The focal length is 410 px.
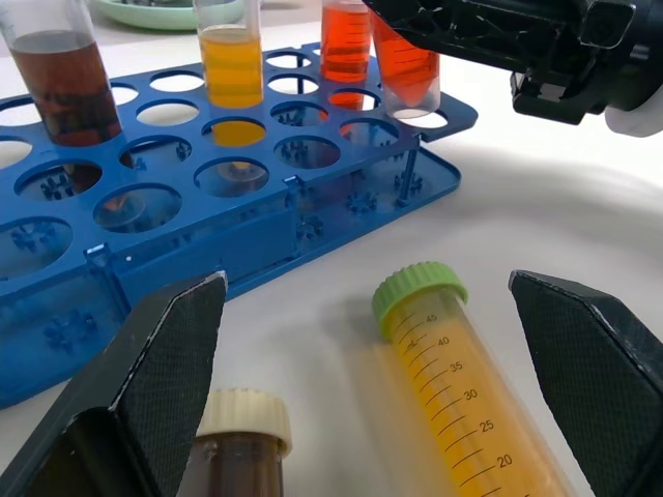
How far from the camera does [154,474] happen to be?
0.062 meters

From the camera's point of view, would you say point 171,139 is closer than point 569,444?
No

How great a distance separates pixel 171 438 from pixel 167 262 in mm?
83

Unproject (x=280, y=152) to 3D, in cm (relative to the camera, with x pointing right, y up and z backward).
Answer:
(-2.3, 4.4, -18.6)

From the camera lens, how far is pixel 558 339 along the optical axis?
0.266 ft

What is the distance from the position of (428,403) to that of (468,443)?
0.060 feet

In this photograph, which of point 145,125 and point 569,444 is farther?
point 145,125

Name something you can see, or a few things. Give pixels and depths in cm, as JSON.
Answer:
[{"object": "brown tube", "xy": [240, 456], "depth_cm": 10.3}]

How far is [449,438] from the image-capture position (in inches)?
4.66

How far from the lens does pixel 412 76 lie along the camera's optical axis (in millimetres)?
189

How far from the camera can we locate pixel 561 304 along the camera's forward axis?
80mm

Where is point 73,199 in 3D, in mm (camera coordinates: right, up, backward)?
(-92, 18, -144)

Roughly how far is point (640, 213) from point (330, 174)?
0.621 ft

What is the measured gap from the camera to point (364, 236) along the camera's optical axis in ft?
0.683

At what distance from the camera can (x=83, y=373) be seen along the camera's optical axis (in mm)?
60

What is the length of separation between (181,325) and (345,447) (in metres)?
0.082

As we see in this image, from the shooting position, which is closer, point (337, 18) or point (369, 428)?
point (369, 428)

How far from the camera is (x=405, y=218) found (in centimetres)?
22.0
